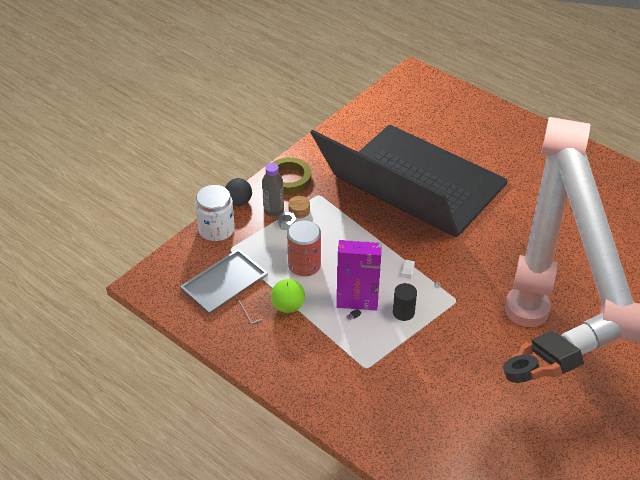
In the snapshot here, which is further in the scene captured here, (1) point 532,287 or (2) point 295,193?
(2) point 295,193

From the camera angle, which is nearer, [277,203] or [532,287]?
[532,287]

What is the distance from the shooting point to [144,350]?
2.995 meters

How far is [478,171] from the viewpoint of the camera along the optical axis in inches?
94.25

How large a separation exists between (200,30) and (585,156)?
2.696m

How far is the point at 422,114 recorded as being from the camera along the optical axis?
2.569m

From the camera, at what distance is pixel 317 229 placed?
2.111 meters

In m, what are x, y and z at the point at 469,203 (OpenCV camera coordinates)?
(0.356, -0.087, 2.314)

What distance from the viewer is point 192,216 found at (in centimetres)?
340.7

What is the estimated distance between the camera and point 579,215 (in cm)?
181.3

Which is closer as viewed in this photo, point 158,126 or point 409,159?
point 409,159

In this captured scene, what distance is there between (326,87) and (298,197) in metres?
1.705

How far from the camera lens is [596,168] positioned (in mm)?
2421

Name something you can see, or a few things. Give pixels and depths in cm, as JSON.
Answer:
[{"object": "ball", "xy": [239, 191], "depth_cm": 227.6}, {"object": "laptop", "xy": [422, 165], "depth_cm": 240.9}]

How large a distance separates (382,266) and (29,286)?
4.851 ft

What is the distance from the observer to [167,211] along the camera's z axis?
3424 millimetres

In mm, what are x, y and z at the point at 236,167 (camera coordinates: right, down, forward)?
(-309, -268, 3587)

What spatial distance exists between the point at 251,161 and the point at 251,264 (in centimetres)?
147.2
